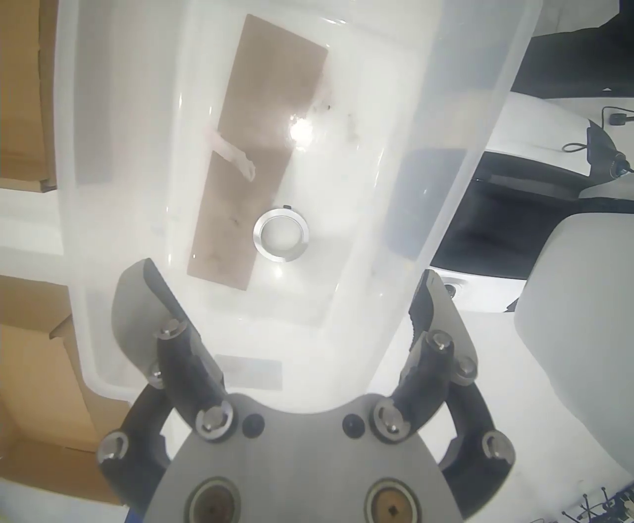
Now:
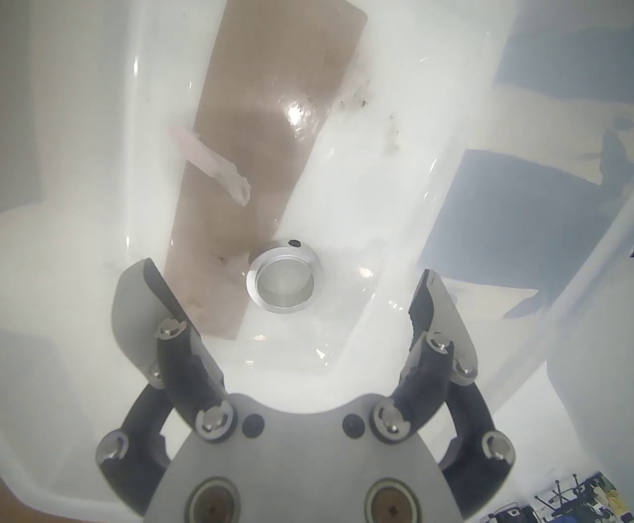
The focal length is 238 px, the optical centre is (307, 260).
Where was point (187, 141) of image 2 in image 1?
[213, 137]
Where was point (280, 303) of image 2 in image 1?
[279, 254]
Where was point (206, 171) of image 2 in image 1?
[225, 157]
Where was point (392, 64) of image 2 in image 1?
[347, 80]
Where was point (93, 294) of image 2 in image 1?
[142, 252]
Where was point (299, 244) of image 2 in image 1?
[290, 208]
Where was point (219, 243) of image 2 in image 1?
[234, 210]
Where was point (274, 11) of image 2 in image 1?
[267, 51]
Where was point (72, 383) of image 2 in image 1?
hidden
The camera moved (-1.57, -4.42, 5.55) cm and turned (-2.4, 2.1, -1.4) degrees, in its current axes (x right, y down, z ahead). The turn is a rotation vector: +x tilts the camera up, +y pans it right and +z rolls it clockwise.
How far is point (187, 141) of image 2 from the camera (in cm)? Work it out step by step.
In image 1: (213, 137)
Lens distortion: small
Without the rotation = (213, 137) rotated by (2.4, -2.1, 1.4) degrees = (204, 120)
Shift in y = 120 - 141 = -21 px
Pixels from centre = 120 - 260 = -140 px
Depth = (focal length * move down - pixels from centre * move ahead) / shift = (238 * (-4.42) - (-140) * 5.55) / (-21) = (-1051.96 - (-777)) / (-21) = -274.96 / (-21) = 13.1 cm
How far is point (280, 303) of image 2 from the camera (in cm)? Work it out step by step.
In image 1: (279, 254)
Lens distortion: small
Without the rotation = (279, 254) rotated by (2.4, -2.1, 1.4) degrees = (270, 243)
Shift in y = 243 - 303 = -60 px
Pixels from centre = 243 - 260 = -17 px
Depth = (focal length * move down - pixels from centre * move ahead) / shift = (238 * (-4.42) - (-17) * 5.55) / (-60) = (-1051.96 - (-94.35)) / (-60) = -957.61 / (-60) = 16.0 cm
